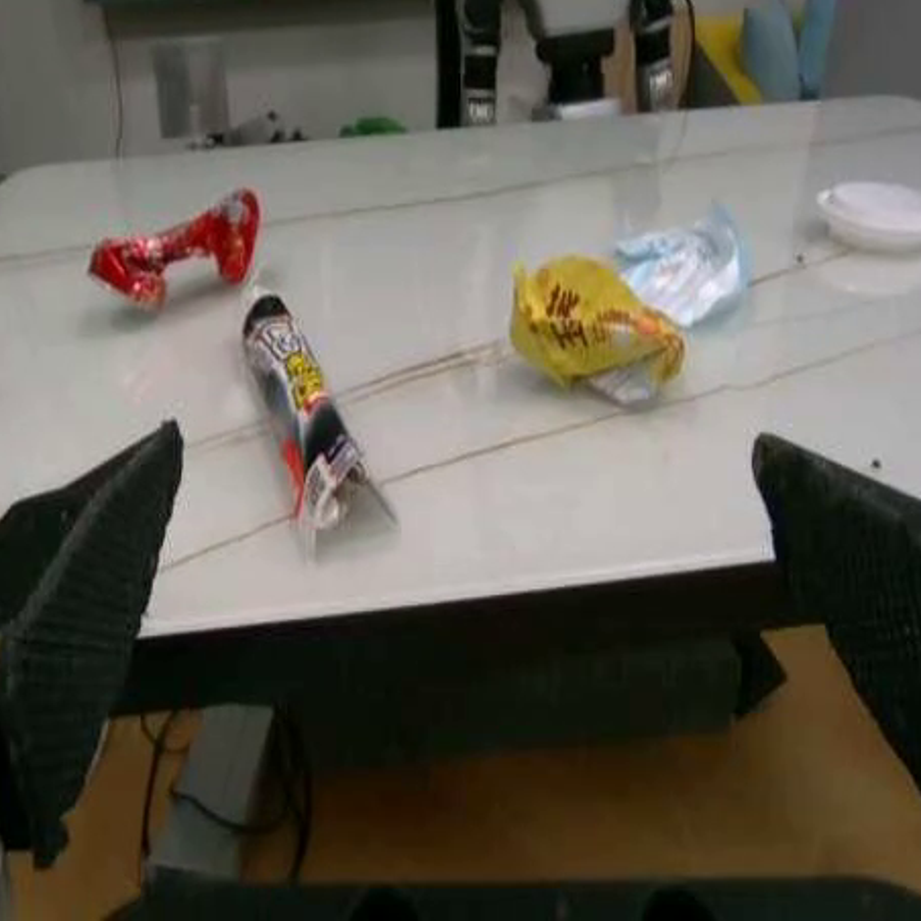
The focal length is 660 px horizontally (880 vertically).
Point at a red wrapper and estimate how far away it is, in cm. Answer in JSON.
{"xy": [223, 233], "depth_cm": 49.6}
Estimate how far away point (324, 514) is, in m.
0.279
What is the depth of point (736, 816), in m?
1.054
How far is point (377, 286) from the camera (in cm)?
50.8
